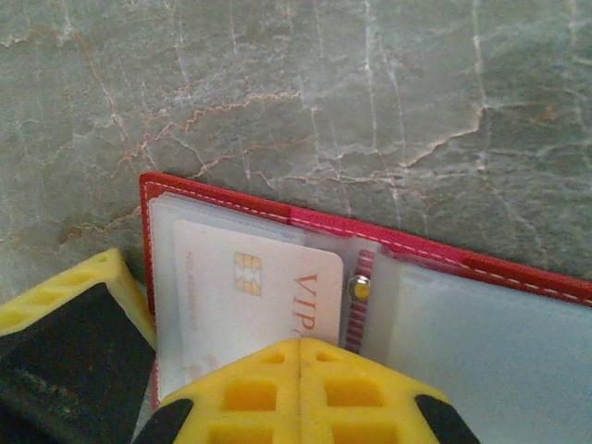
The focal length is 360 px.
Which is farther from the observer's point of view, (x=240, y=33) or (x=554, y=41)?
(x=240, y=33)

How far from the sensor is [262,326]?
0.101m

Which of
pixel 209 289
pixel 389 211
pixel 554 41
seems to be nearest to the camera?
pixel 554 41

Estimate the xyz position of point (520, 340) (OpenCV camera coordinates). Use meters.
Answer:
(0.044, 0.024, 0.071)

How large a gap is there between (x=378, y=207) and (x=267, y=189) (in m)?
0.032

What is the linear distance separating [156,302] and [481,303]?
0.100 metres

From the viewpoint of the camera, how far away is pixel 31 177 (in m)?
0.169

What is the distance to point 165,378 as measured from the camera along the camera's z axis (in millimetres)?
129

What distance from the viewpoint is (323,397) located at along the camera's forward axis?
0.212 ft

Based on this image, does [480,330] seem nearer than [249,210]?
Yes

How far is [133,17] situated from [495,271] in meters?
0.123

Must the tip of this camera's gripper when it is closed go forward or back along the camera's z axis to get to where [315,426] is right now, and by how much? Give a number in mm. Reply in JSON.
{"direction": "back", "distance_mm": 37}

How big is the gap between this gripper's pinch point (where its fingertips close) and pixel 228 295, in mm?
27

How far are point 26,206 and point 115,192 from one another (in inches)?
3.06

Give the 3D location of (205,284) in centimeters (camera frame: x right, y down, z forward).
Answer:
(-2.8, 2.0, 10.8)

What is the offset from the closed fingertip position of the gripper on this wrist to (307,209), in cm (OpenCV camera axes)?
(0.2, -3.8, 0.1)

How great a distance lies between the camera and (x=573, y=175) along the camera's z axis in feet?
0.214

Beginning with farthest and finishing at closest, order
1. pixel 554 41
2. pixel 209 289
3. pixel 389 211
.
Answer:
pixel 209 289 > pixel 389 211 > pixel 554 41

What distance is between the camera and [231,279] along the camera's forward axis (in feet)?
0.336

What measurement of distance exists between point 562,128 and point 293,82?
0.057 metres

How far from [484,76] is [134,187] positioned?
0.115 meters

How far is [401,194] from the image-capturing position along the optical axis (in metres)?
0.082

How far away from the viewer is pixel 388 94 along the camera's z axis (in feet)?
0.257

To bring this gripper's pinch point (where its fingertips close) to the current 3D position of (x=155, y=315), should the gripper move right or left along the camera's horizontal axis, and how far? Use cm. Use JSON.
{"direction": "left", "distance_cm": 5.0}

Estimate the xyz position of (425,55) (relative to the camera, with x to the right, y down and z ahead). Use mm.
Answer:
(25, -33, 73)

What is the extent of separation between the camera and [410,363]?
8.3 centimetres

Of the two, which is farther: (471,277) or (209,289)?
(209,289)
